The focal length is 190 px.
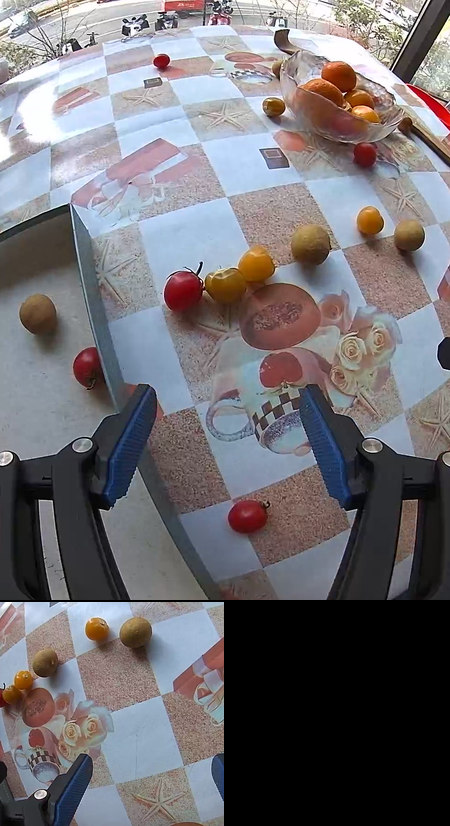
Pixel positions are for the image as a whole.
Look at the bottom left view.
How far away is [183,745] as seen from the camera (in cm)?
14.4

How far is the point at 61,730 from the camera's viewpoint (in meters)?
0.184

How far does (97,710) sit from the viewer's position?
17.0 centimetres

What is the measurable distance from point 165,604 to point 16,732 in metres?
0.219

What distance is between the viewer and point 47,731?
0.191 m

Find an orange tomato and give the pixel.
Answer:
(97, 628)

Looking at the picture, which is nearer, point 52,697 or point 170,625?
point 170,625

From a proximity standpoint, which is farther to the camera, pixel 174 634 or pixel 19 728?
pixel 19 728

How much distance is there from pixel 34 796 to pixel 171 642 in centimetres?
15.1

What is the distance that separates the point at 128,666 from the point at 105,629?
40 millimetres

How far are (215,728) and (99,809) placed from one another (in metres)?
0.139

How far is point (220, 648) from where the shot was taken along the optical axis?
0.130m

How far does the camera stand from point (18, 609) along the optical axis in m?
0.213

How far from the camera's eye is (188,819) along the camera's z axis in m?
0.143

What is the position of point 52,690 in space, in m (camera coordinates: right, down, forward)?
(-0.063, -0.024, 0.187)

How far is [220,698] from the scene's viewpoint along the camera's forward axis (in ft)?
0.434

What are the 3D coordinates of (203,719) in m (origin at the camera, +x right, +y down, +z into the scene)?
(0.074, 0.005, 0.138)

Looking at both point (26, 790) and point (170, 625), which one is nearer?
point (170, 625)
